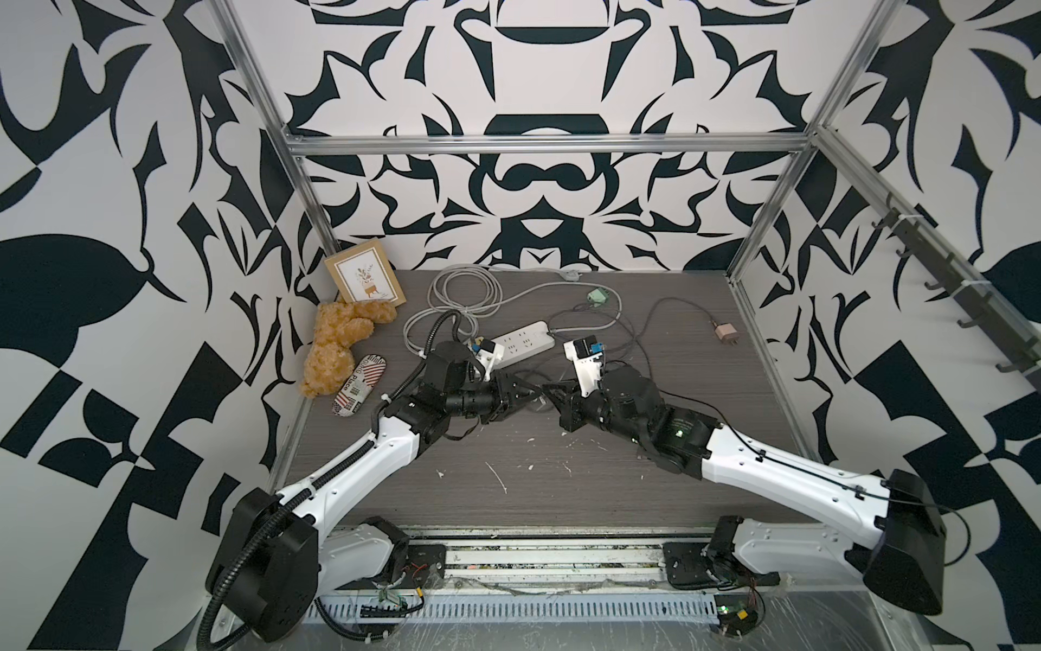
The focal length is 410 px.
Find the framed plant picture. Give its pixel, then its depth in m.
(364, 273), 1.073 m
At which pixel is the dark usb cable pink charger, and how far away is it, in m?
(640, 326), 1.114 m
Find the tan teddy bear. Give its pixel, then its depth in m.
(340, 325), 0.991 m
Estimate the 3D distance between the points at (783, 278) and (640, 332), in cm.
38.3
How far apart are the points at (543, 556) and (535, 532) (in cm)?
4.7
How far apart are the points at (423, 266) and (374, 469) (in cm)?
82.8
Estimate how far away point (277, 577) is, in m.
0.398
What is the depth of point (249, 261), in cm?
84.1
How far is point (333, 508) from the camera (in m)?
0.450
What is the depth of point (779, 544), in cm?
57.3
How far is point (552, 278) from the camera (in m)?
1.211
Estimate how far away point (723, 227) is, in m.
1.150
